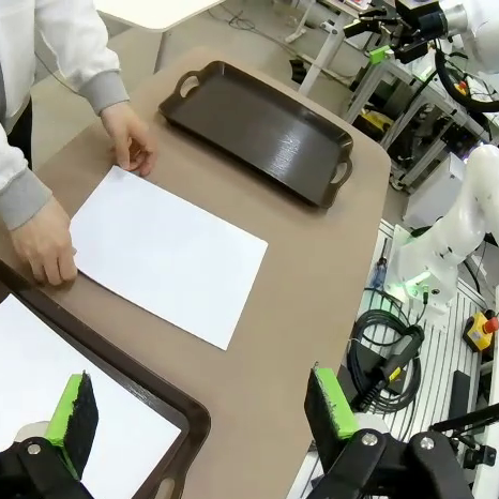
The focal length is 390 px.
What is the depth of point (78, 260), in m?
0.555
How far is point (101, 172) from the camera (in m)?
0.641
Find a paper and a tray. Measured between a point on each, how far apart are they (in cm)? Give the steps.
Paper: pixel (154, 248), depth ≈ 59.9 cm
Tray: pixel (218, 104), depth ≈ 80.9 cm
Gap across the image ≈ 35.8 cm
Depth gap = 80.9 − 59.9 = 21.0 cm
Distance = √(gap across the image² + depth gap²) = √(35.8² + 21.0²) = 41.5 cm
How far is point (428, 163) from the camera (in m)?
2.106
